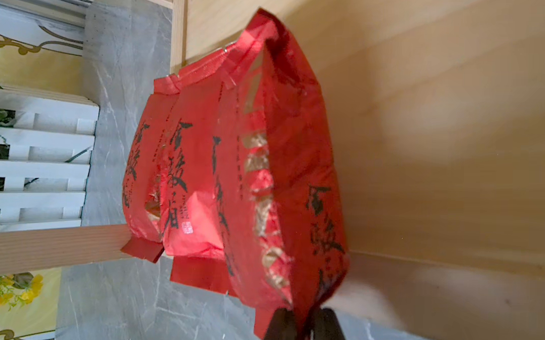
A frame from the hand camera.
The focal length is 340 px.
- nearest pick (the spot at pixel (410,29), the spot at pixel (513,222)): the spot at pixel (513,222)
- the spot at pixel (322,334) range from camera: 3 inches
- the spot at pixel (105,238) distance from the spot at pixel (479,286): 8 inches
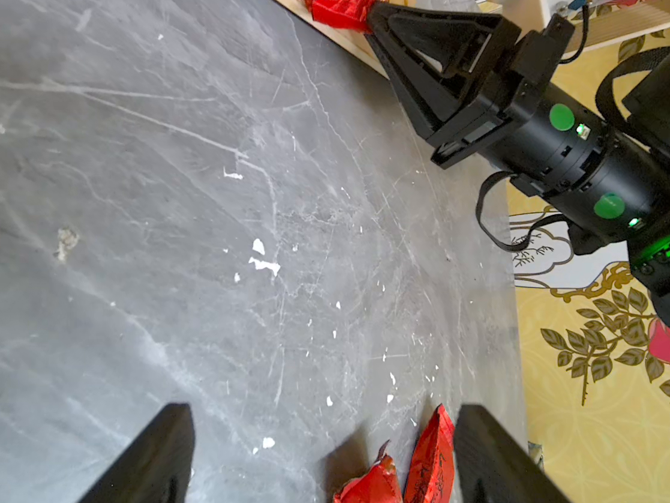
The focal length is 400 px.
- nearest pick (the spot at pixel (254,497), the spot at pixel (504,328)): the spot at pixel (254,497)
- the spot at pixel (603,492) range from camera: 28 inches
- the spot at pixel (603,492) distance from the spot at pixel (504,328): 12 inches
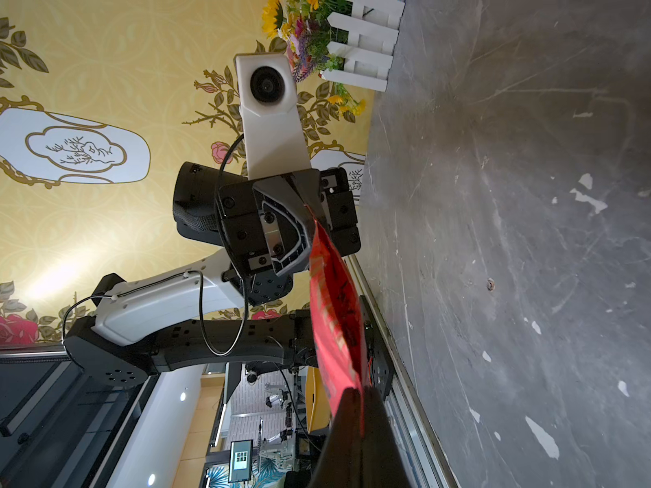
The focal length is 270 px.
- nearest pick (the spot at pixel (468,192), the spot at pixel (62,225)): the spot at pixel (468,192)
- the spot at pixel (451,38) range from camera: 12 inches
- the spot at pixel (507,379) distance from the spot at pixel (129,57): 30 inches
